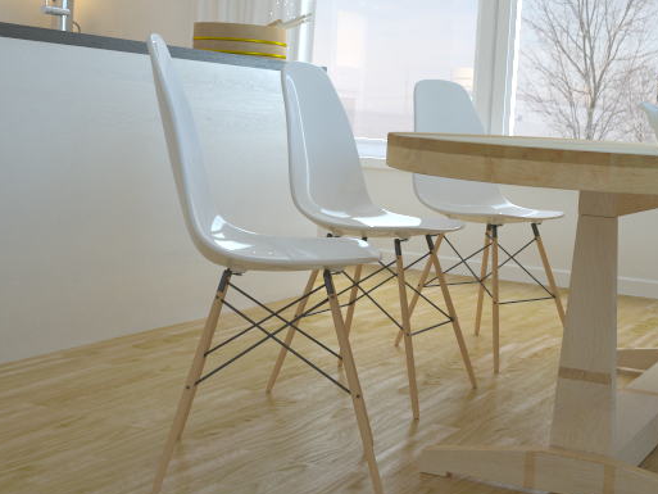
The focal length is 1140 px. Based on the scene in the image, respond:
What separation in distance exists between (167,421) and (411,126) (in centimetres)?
327

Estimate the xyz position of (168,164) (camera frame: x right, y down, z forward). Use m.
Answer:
(-0.54, -0.28, 3.88)

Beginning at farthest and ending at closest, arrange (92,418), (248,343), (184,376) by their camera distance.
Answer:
(248,343) → (184,376) → (92,418)

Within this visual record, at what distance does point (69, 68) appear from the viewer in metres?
3.41

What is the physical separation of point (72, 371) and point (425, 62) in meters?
3.02

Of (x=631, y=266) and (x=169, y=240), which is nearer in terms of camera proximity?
(x=169, y=240)

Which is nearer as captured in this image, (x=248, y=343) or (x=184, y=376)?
(x=184, y=376)

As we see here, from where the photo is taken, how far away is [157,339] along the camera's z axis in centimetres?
375

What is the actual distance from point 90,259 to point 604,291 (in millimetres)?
1833

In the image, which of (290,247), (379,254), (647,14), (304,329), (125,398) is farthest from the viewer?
(647,14)

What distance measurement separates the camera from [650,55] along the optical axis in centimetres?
517

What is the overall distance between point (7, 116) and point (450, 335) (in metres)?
1.69

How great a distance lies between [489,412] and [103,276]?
4.41 feet

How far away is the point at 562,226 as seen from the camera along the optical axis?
17.6ft

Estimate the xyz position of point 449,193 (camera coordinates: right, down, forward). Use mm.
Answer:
(412, -184, 3857)

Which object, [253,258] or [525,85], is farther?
[525,85]

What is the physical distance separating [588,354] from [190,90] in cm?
205

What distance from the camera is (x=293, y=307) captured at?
446 centimetres

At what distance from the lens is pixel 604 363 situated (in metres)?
2.30

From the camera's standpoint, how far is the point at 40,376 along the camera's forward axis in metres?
3.19

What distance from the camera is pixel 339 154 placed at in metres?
3.32

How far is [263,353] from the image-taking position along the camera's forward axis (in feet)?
11.8

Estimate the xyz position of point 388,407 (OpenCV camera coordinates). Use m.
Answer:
(0.16, 0.42, 3.02)
